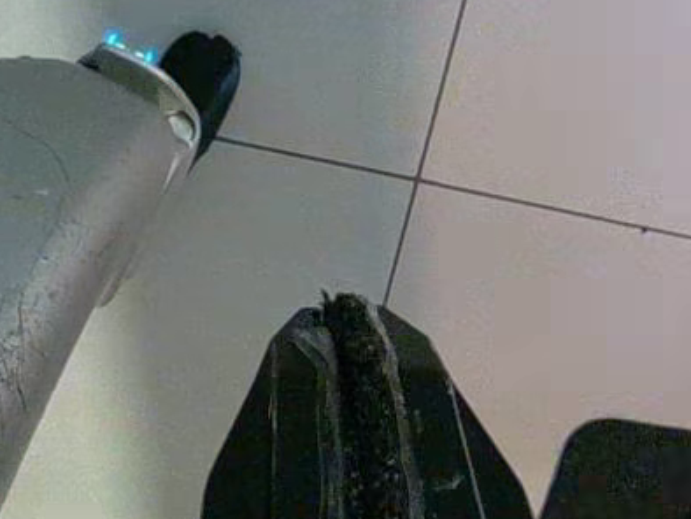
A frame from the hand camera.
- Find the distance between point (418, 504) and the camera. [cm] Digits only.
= 7.2
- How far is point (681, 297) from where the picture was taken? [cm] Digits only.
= 73.8
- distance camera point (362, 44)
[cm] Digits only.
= 62.8
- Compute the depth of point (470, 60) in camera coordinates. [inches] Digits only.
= 25.3
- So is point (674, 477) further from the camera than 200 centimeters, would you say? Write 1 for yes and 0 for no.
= 0
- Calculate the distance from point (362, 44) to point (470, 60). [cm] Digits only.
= 9.9
